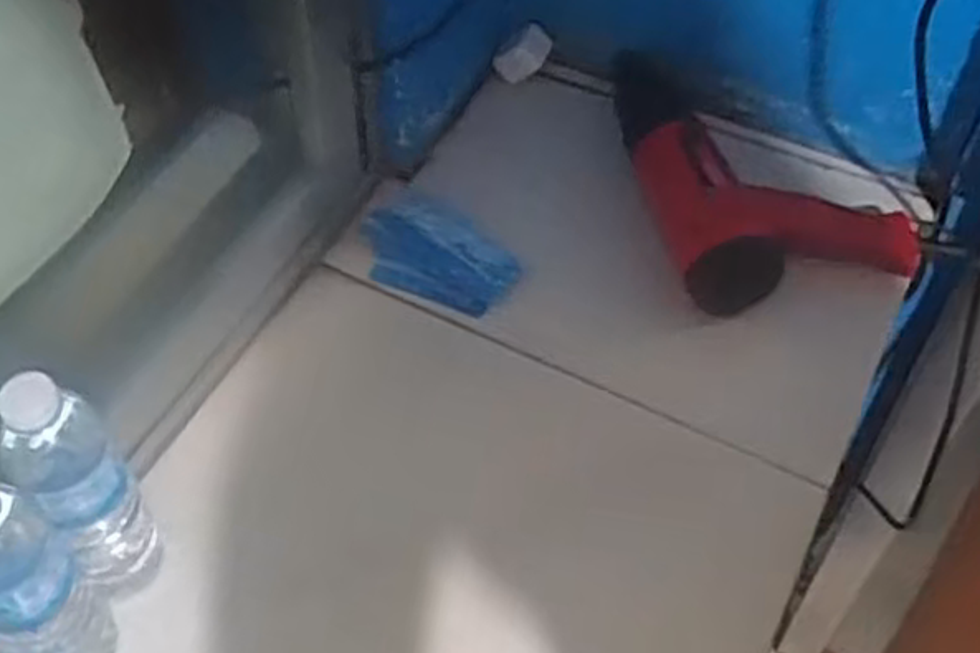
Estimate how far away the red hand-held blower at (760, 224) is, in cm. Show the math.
Edge pixels: (612, 83), (919, 269)
Actual size: about 29.5 cm
Size in the image = sqrt((919 - 612)^2 + (269 - 83)^2) = 359 px
Focal length: about 1110 px
Depth = focal length * actual size / size in the image = 1110 * 29.5 / 359 = 91.2 cm
